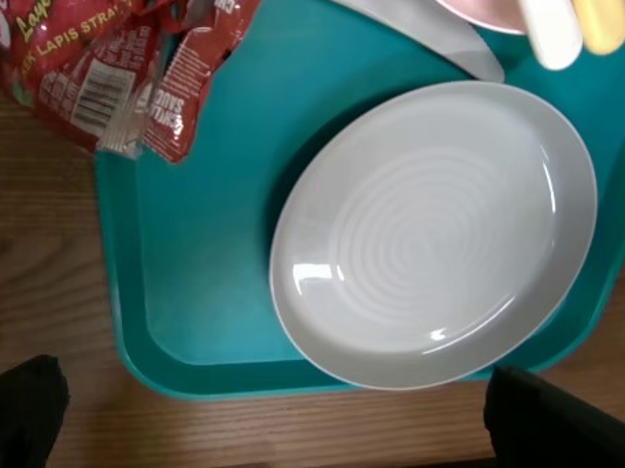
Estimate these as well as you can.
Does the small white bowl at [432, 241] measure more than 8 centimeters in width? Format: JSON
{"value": true}

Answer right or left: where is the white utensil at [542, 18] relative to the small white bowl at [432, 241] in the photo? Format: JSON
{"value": "right"}

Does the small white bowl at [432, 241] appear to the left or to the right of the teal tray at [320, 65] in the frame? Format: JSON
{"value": "right"}

